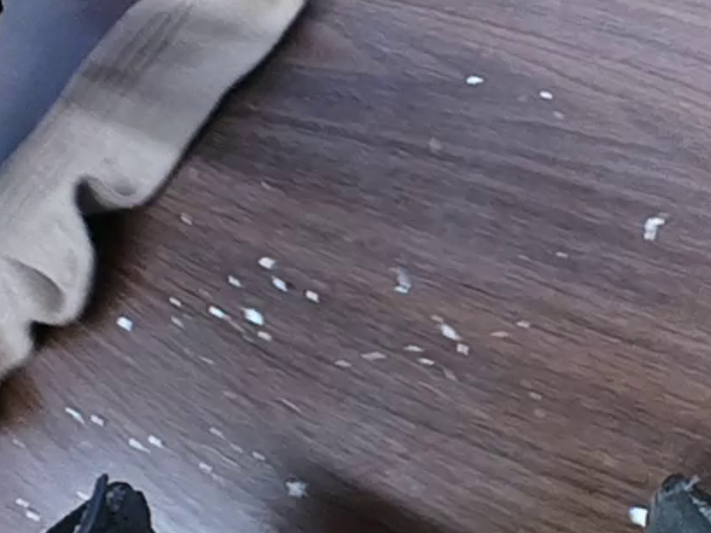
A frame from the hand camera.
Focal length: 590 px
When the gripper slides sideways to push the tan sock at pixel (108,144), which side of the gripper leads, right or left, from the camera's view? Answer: left
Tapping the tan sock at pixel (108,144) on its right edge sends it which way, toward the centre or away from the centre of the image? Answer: away from the centre
